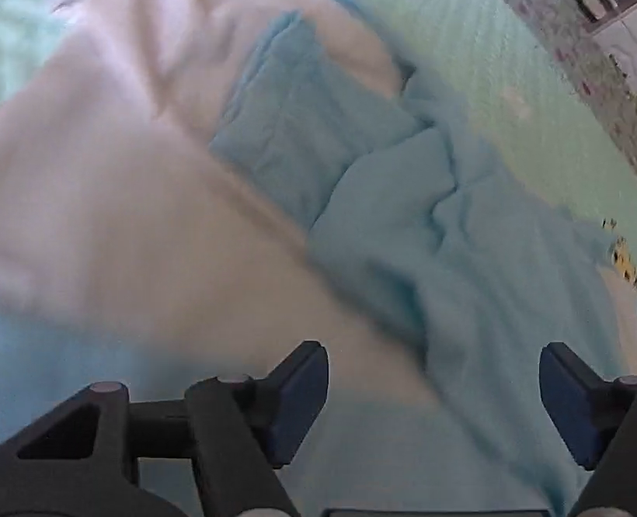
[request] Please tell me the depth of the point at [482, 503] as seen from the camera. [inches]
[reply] 8.0 in
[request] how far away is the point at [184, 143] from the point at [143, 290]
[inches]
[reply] 2.4 in
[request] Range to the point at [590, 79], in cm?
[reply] 96.6 cm
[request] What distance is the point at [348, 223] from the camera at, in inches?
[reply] 9.3 in
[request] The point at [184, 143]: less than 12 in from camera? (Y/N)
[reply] Y
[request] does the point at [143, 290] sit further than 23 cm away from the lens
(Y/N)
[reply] N
